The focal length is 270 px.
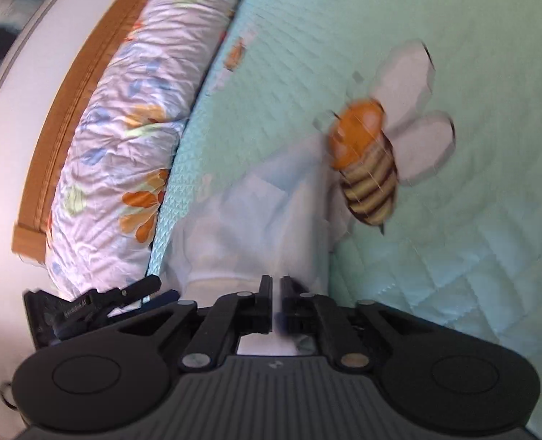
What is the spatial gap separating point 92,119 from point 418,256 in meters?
0.681

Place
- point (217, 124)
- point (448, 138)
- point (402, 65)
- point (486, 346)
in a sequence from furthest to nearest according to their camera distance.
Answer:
point (217, 124) > point (402, 65) > point (448, 138) > point (486, 346)

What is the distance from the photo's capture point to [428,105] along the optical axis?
10.9 cm

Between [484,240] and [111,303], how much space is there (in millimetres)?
285

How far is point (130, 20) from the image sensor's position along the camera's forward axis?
808 mm

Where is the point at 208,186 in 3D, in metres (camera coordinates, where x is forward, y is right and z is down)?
(0.326, -0.077, -0.041)

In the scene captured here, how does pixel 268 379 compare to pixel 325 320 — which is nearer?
pixel 268 379

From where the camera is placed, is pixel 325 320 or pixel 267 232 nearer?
pixel 325 320

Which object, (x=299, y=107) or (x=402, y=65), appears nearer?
(x=402, y=65)

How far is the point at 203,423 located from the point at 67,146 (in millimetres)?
1075

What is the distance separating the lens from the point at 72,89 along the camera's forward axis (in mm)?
738

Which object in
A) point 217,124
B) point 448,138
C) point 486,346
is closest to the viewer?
point 486,346

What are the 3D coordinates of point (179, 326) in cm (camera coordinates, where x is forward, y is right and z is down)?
(7.7, -2.9, 3.3)

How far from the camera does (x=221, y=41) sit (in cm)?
56.6

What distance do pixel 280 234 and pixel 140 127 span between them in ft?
1.642

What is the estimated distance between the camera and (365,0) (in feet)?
0.547

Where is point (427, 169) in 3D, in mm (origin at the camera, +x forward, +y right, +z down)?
(105, 69, -22)

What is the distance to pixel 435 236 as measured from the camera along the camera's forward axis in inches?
3.75

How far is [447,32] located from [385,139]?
8.1 centimetres

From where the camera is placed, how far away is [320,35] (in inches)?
8.23

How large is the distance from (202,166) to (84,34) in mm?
1186

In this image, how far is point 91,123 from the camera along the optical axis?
50.6 cm

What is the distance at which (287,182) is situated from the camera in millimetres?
163
